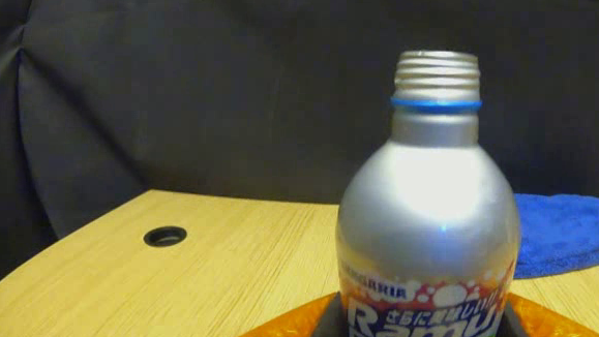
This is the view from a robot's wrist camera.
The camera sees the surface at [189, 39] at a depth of 16.8 inches.
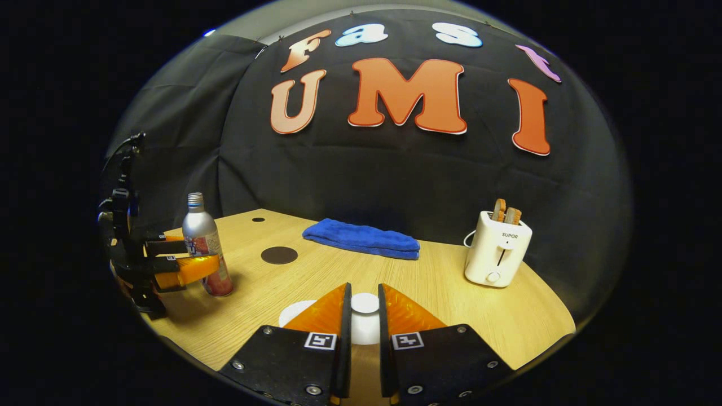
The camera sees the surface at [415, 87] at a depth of 16.1 inches.
